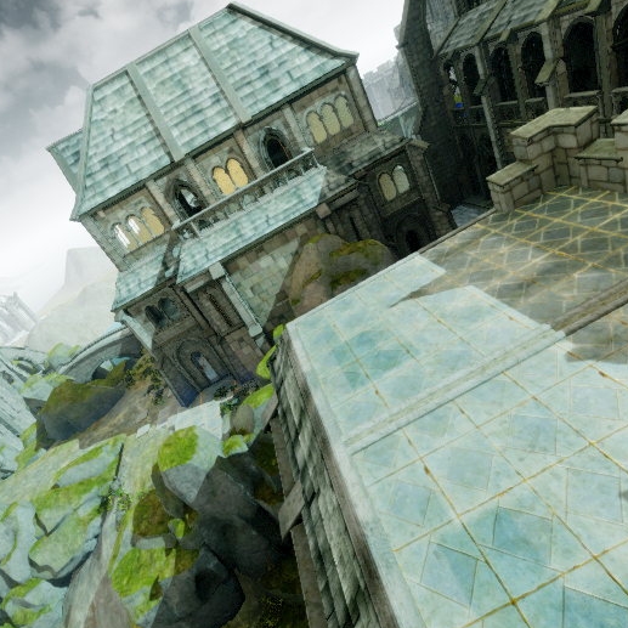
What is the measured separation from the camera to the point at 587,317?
6.83 metres

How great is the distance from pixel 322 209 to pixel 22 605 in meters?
31.6

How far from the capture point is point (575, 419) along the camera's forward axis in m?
5.56

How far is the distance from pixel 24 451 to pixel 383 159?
1492 inches

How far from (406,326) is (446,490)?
13.3 ft

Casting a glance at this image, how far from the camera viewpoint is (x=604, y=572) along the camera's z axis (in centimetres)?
415

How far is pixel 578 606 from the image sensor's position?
4.03m

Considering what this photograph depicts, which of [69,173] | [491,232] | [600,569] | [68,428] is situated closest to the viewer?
[600,569]

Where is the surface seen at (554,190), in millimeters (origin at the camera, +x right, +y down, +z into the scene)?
(6581, -3417, 10875)

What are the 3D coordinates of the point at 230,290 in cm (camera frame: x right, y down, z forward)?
(-490, -137, 2240)

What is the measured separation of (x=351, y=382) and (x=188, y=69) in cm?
2356

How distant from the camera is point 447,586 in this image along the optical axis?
15.2ft

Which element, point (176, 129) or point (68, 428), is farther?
point (68, 428)

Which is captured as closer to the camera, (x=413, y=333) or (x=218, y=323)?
(x=413, y=333)

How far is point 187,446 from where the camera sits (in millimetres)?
15685

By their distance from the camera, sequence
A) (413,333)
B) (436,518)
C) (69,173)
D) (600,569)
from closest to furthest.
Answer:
(600,569) → (436,518) → (413,333) → (69,173)

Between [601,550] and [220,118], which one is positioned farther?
[220,118]

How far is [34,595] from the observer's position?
2451 centimetres

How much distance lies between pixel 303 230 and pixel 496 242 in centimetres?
1403

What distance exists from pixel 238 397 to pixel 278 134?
1688 centimetres

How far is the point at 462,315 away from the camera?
27.5 ft

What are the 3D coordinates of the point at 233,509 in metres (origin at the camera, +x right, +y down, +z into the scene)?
(-3.38, 8.16, 16.23)

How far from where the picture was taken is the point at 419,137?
33160 millimetres
